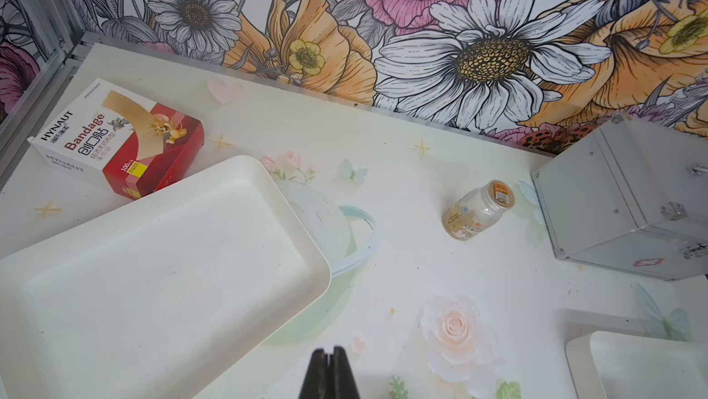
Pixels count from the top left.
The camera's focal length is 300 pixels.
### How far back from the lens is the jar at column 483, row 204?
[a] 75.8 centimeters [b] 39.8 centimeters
b

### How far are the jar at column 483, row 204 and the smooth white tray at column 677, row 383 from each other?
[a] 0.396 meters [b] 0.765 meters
a

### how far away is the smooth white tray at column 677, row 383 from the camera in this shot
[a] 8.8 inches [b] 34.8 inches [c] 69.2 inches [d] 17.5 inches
d

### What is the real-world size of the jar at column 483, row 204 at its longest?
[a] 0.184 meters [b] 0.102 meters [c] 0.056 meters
b

